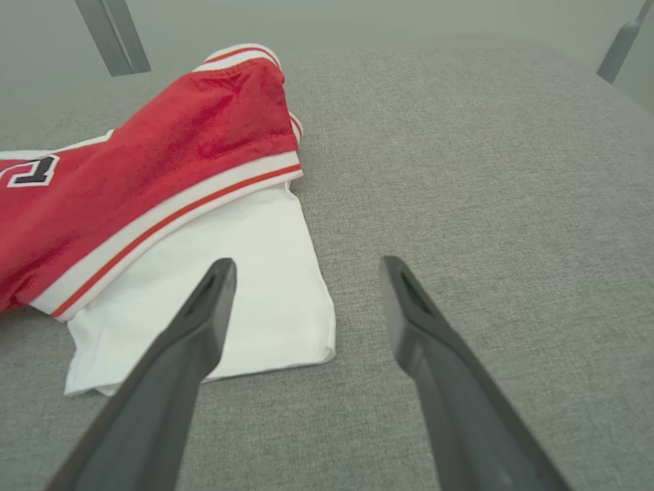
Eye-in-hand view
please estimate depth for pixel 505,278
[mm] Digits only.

200

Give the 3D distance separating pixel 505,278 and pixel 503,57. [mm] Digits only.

273

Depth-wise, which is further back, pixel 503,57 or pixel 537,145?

pixel 503,57

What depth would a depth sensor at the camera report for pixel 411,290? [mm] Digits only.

94

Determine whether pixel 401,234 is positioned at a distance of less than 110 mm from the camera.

Nope

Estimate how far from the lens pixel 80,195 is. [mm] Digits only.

163

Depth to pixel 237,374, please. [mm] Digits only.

161

